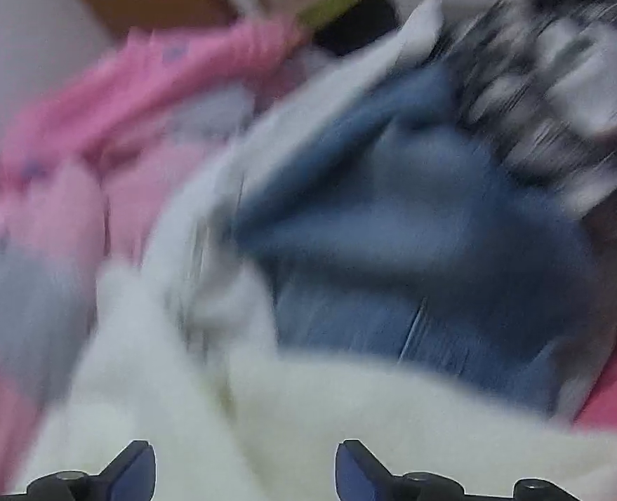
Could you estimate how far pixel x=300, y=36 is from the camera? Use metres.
about 1.203 metres

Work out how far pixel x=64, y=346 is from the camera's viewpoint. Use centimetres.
about 47.4 centimetres

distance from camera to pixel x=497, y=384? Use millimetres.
about 243 millimetres

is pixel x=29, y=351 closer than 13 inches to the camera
no

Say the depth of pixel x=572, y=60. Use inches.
about 10.6 inches

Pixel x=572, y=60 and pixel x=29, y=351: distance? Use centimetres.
about 50.3 centimetres

